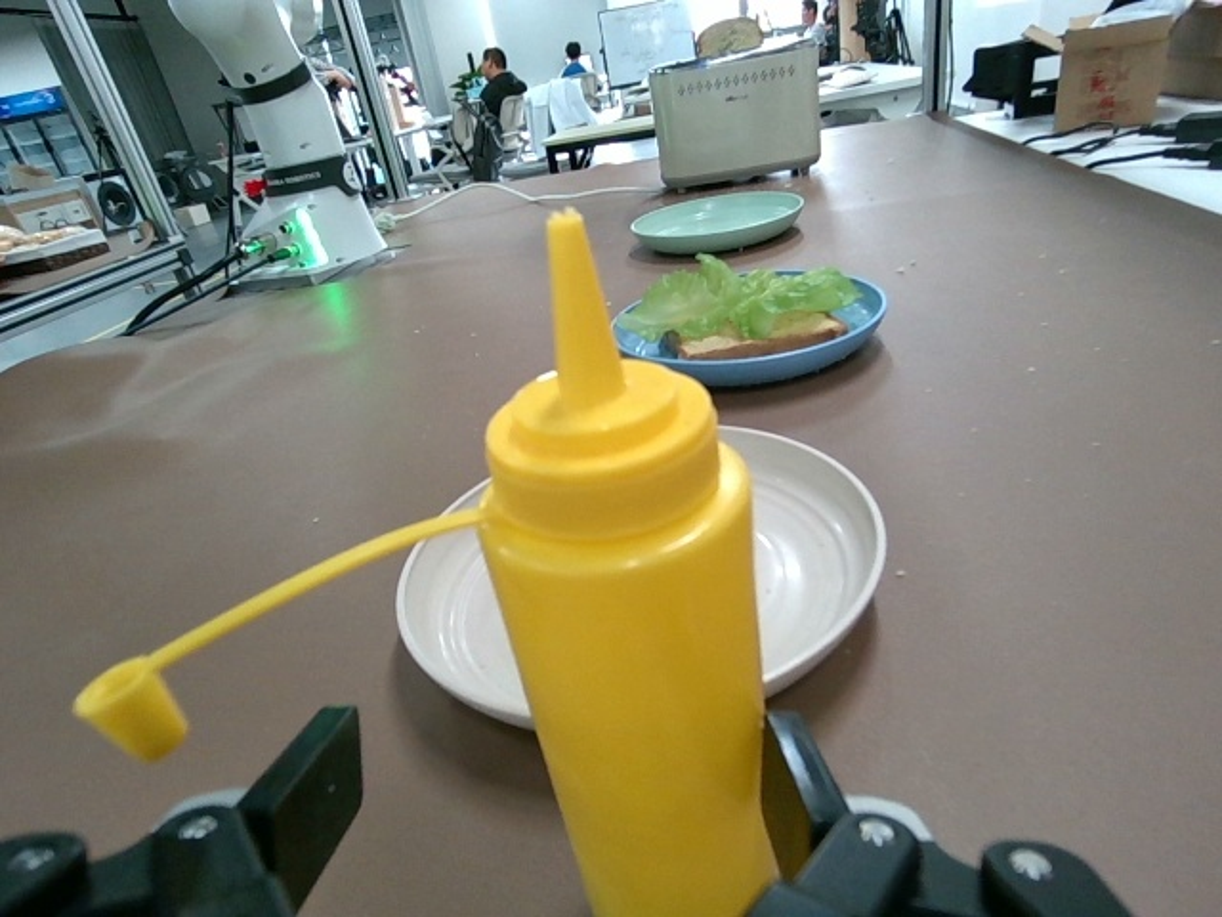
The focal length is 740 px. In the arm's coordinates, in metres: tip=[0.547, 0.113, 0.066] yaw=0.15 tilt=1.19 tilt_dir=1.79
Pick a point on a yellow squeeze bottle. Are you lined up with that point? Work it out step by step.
Yellow squeeze bottle: pixel (617, 501)
Where the gripper would land if lowered vertically: (622, 910)
Error right in the picture ≈ 0.024 m
Error up in the picture ≈ -0.029 m (measured parallel to the ground, though from here the point appears above the landing spot)
Picture right, in the arm's axes = (cos(yaw), sin(yaw)) = (cos(0.15), sin(0.15)) = (0.989, 0.149)
Picture up, in the arm's axes = (-sin(yaw), cos(yaw)) = (-0.149, 0.989)
Move = error right * picture right + error up * picture up = 0.024 * (0.989, 0.149) + (-0.029) * (-0.149, 0.989) = (0.028, -0.025) m
Target = tip + move = (0.547, 0.113) + (0.028, -0.025) = (0.575, 0.088) m
Distance to move = sqrt(0.028^2 + (-0.025)^2) = 0.038 m
Lined up (within 0.02 m)? 0.038 >= 0.02, so no
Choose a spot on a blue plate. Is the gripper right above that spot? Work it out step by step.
Blue plate: pixel (757, 371)
Where the gripper would land if lowered vertically: (622, 910)
Error right in the picture ≈ 0.094 m
Error up in the picture ≈ 0.313 m
Picture right, in the arm's axes = (cos(yaw), sin(yaw)) = (cos(0.15), sin(0.15)) = (0.989, 0.149)
Picture up, in the arm's axes = (-sin(yaw), cos(yaw)) = (-0.149, 0.989)
Move = error right * picture right + error up * picture up = 0.094 * (0.989, 0.149) + 0.313 * (-0.149, 0.989) = (0.046, 0.324) m
Target = tip + move = (0.547, 0.113) + (0.046, 0.324) = (0.593, 0.437) m
Distance to move = sqrt(0.046^2 + 0.324^2) = 0.327 m
Lined up (within 0.02 m)? 0.327 >= 0.02, so no
